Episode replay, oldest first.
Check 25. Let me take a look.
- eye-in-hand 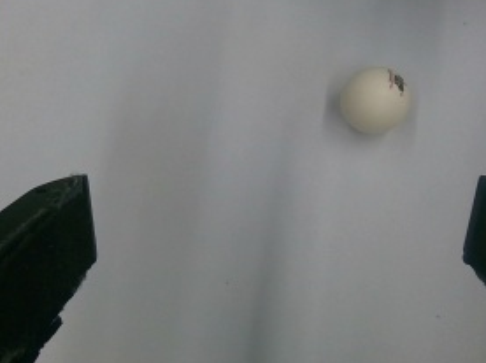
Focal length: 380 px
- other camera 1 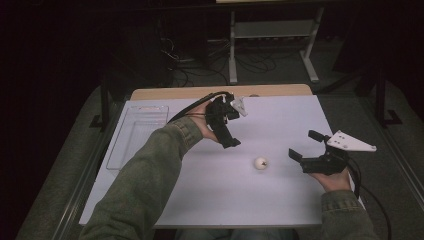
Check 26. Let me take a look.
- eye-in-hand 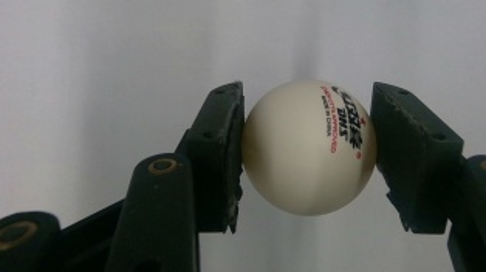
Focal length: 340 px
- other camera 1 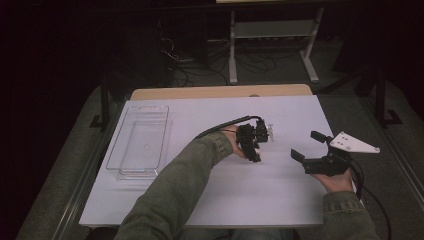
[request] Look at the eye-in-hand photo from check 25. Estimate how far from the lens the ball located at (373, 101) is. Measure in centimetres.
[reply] ~21.8 cm.
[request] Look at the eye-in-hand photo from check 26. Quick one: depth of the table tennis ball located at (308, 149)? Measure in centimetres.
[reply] ~7.3 cm.
